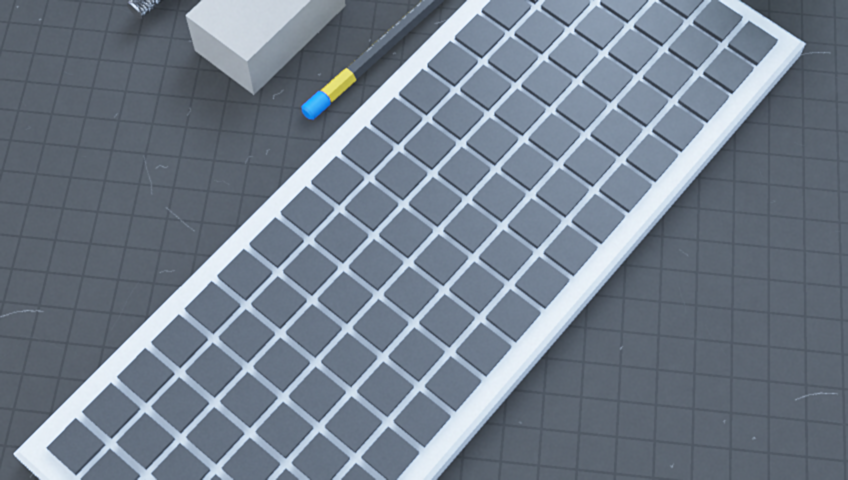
Not the pixel distance, the real one: how far is the spot at (x=586, y=293) from the spot at (x=829, y=154)?
around 5.3in

I want to know how far the keyboard @ (x=425, y=248) is from the camera.
around 22.1in

What's the camera's distance to the spot at (x=535, y=351)?
around 21.6in

How far back from the lens is the spot at (x=708, y=45)?
around 23.8in

what is distance of the spot at (x=586, y=293) to the camera
around 22.0in

How far off is the spot at (x=733, y=151) from whoever took this picture?
around 23.7in

Depth to the spot at (x=829, y=154), please.
around 23.7in

i need the depth for the spot at (x=471, y=204)
around 22.6in

